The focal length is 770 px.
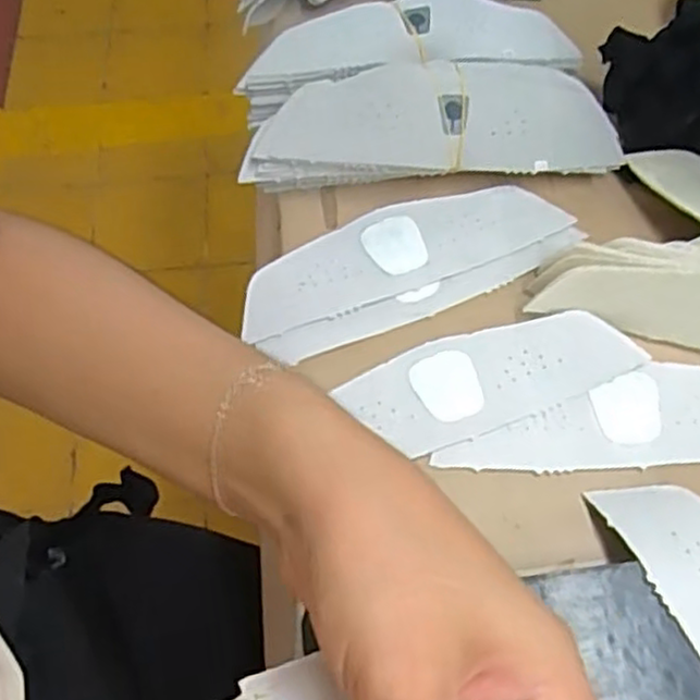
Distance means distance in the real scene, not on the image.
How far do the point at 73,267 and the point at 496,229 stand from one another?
244 millimetres

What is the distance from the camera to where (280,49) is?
0.477 metres

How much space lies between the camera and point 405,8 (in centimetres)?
46.9

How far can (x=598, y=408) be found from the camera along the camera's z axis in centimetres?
40.0

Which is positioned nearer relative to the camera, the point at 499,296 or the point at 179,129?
the point at 499,296

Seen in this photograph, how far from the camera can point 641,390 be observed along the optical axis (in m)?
0.402

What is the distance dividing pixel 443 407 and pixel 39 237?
0.209 m

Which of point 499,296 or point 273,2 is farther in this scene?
point 273,2

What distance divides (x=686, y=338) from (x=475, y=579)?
262 millimetres

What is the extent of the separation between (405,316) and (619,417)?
4.81 inches

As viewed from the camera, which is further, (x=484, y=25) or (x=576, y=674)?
(x=484, y=25)

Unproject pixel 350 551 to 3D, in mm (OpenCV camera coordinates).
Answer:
(0, 51, 200)

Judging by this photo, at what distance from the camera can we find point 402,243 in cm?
44.2

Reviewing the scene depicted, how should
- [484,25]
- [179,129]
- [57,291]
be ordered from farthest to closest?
[179,129], [484,25], [57,291]

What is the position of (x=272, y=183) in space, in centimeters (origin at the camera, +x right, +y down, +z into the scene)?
(-4.6, -10.0, 45.6)

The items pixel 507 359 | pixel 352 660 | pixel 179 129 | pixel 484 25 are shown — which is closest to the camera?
pixel 352 660

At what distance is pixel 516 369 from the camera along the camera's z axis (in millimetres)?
410

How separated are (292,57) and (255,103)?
3.6 cm

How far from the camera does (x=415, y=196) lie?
458 millimetres

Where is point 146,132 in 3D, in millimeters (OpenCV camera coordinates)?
(-397, -428, 1485)

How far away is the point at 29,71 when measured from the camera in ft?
4.877

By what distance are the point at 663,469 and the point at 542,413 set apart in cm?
6.3

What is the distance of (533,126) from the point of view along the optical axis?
0.440 meters
